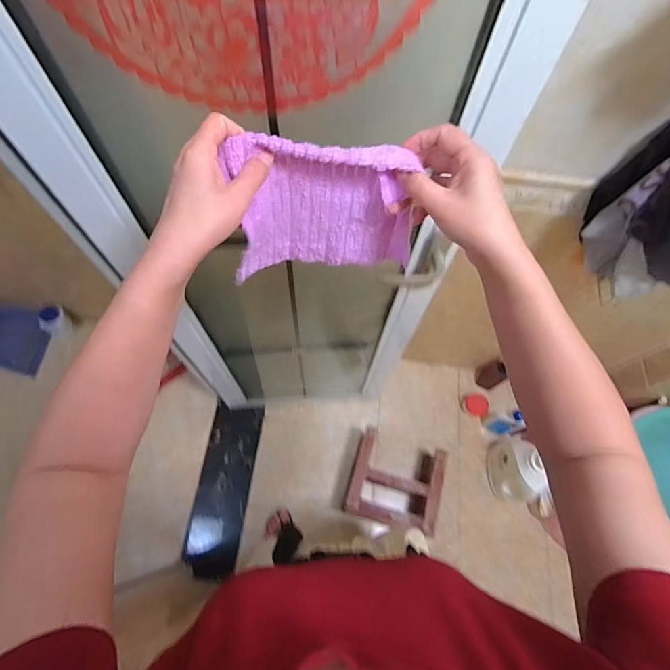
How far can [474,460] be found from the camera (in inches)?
54.90

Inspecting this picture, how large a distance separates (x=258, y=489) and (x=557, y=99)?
4.112ft

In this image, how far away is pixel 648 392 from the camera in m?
1.312

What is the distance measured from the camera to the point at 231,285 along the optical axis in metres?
1.515

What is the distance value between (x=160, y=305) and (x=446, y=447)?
4.283 ft

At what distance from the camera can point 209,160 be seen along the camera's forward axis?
1.061ft

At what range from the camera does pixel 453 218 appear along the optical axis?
354mm

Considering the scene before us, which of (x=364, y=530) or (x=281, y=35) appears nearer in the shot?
(x=281, y=35)

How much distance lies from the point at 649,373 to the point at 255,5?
4.705ft

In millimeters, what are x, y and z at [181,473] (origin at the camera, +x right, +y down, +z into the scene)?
(-502, 451, 1335)

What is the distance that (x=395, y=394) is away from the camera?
1491mm

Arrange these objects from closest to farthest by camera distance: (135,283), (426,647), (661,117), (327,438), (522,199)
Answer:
(426,647)
(135,283)
(661,117)
(522,199)
(327,438)

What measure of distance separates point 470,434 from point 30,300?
1.607m

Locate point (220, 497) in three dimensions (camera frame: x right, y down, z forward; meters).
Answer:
(-0.363, 0.518, 1.304)

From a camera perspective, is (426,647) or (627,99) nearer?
(426,647)

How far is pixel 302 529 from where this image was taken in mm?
1292

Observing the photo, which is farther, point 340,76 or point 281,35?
point 340,76

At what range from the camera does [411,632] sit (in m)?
0.260

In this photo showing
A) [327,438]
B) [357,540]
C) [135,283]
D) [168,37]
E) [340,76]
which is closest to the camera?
[135,283]

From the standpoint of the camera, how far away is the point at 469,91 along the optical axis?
0.429 metres

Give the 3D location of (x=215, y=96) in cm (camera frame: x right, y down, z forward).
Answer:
(-11.7, -23.3, 40.2)

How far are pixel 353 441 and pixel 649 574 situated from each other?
1195mm

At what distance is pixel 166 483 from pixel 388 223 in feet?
4.030
